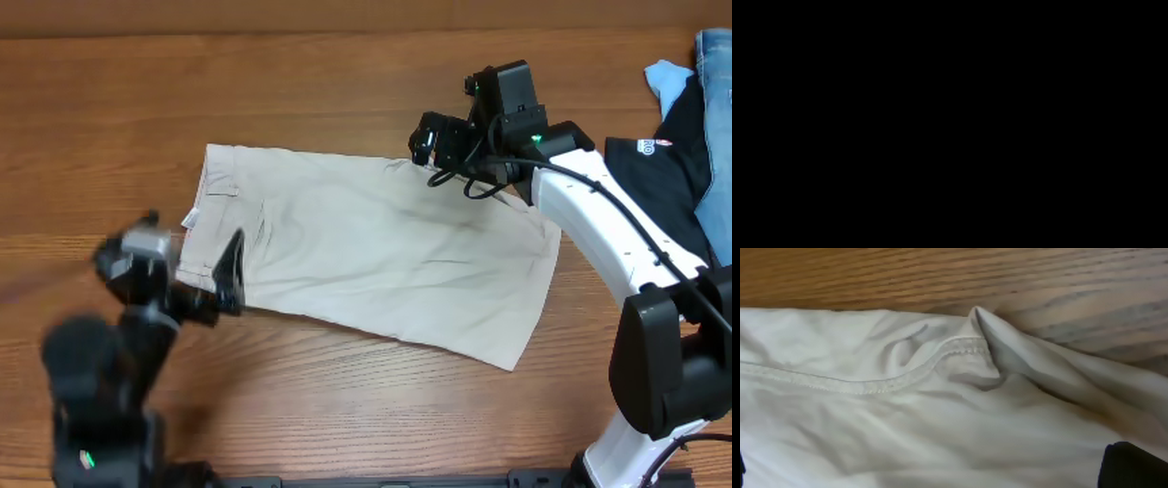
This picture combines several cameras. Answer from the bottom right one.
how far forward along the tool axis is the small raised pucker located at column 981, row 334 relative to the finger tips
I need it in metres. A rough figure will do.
Around 0.11 metres forward.
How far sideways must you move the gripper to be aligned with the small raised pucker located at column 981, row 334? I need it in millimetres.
About 32 millimetres right.
